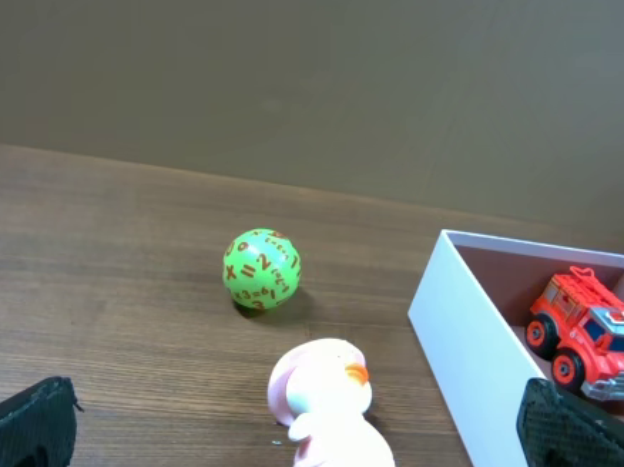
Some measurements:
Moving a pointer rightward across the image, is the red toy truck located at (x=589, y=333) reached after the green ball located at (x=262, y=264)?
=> Yes
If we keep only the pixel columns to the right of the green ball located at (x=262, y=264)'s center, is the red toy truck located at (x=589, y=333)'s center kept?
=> Yes
